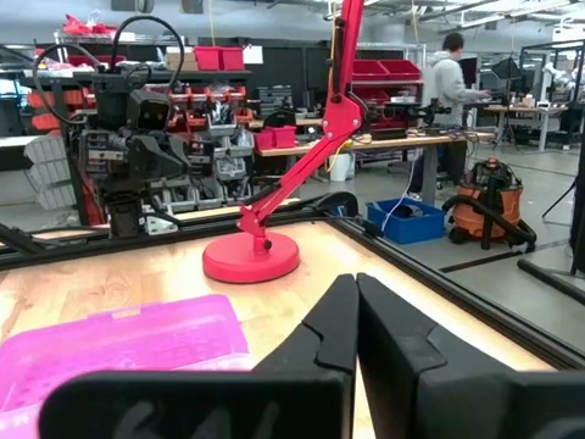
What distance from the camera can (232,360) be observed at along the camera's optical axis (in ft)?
1.210

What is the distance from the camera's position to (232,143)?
6.823ft

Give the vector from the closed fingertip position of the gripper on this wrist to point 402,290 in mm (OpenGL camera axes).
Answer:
(123, -71, -383)

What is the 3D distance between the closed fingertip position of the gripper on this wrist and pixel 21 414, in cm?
32.7

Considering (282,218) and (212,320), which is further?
(282,218)

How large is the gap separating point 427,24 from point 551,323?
4.201m

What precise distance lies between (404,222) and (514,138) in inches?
133.98

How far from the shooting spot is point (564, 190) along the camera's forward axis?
3.452 meters

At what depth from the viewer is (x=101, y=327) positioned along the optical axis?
42.4 centimetres

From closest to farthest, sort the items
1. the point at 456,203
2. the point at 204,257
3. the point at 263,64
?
the point at 204,257, the point at 456,203, the point at 263,64

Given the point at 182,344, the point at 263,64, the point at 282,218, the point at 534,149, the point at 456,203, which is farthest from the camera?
the point at 534,149

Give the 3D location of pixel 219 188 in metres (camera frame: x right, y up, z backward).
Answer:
(-0.389, 0.168, -2.167)

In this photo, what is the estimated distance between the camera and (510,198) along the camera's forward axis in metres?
2.354

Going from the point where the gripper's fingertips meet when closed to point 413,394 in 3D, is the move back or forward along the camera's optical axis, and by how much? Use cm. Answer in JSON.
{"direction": "back", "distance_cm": 5.0}

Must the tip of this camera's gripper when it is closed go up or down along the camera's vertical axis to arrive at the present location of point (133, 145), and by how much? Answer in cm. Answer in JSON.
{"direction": "up", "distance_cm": 11.4}

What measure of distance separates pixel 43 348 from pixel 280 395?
17.43 inches

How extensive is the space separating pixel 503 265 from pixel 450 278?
199.7 centimetres

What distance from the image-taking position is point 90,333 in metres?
0.415

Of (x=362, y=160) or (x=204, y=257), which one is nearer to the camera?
(x=204, y=257)

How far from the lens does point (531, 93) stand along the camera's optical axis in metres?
4.805

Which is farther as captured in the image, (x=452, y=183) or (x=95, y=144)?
(x=452, y=183)

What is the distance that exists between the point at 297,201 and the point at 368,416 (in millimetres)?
527

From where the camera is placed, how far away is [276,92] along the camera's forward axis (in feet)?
11.472

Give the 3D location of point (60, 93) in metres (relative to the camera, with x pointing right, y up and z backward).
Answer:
(-1.179, 0.643, -2.067)

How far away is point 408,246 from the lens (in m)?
2.507

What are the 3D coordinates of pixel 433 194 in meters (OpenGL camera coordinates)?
(1.086, 0.193, -2.987)

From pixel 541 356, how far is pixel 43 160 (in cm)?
251.9
